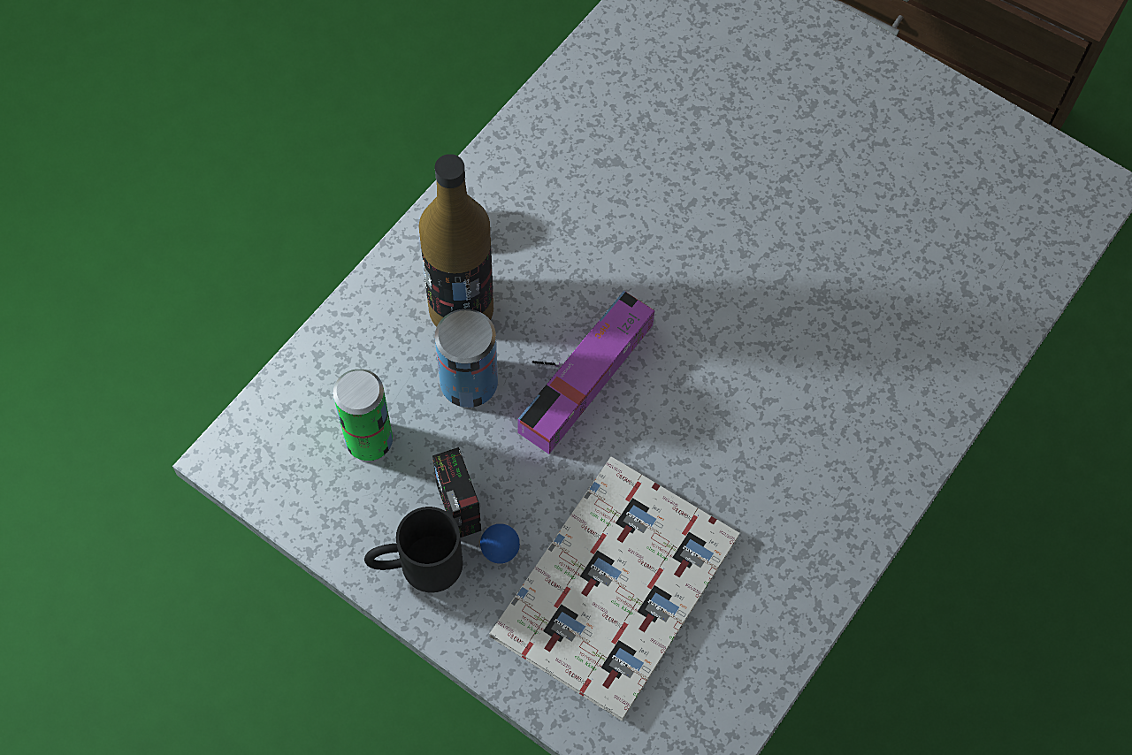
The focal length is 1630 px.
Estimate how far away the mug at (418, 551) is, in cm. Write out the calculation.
True size: about 8.2 cm
Opposite edges: (406, 579), (439, 508)
Apparent size = sqrt((439 - 406)^2 + (579 - 508)^2) = 78 px
Depth = focal length * true size / apparent size = 1630 * 8.2 / 78 = 171.4 cm
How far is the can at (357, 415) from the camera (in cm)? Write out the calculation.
True size: about 5.1 cm
Opposite edges: (339, 419), (387, 410)
Apparent size = sqrt((387 - 339)^2 + (419 - 410)^2) = 49 px
Depth = focal length * true size / apparent size = 1630 * 5.1 / 49 = 169.7 cm
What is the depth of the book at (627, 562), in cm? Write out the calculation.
True size: about 24.3 cm
Opposite edges: (554, 678), (672, 493)
Apparent size = sqrt((672 - 554)^2 + (678 - 493)^2) = 219 px
Depth = focal length * true size / apparent size = 1630 * 24.3 / 219 = 180.9 cm
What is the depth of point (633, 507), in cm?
179.1
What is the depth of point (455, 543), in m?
1.76
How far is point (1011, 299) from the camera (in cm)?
192.7
